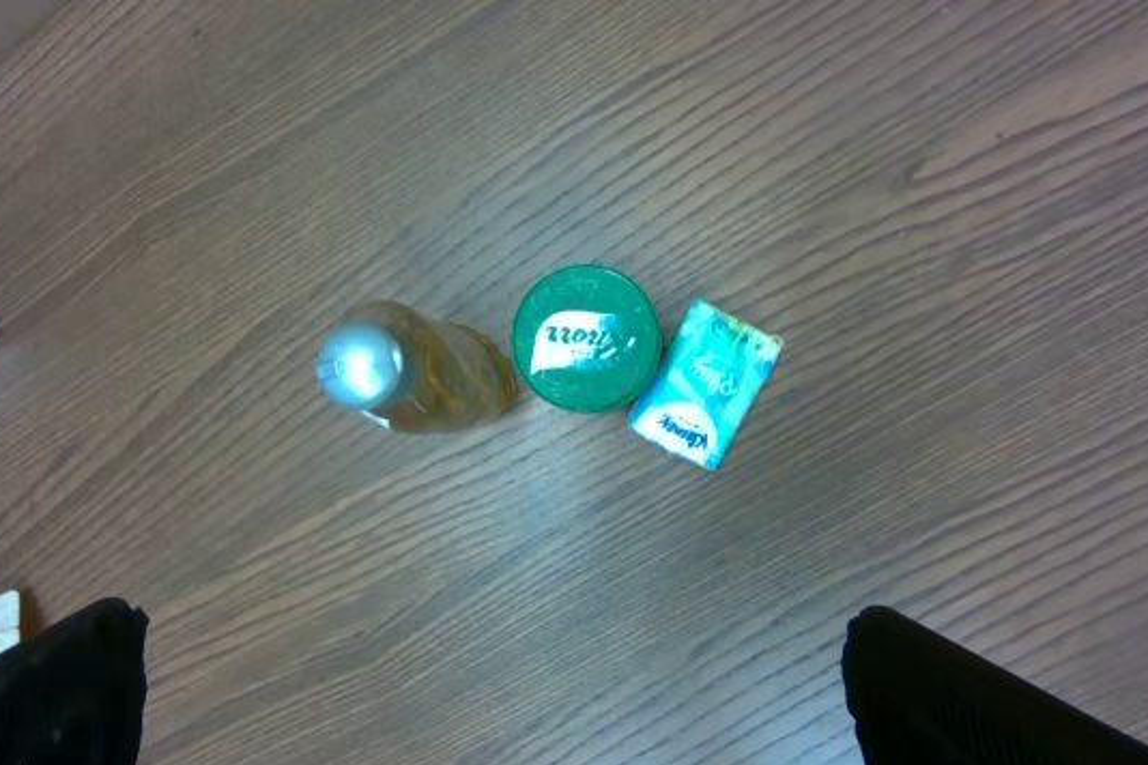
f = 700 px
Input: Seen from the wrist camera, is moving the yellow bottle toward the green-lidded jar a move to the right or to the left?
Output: right
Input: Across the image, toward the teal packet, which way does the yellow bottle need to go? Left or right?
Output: right
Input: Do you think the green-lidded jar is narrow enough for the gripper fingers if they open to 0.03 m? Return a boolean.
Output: false
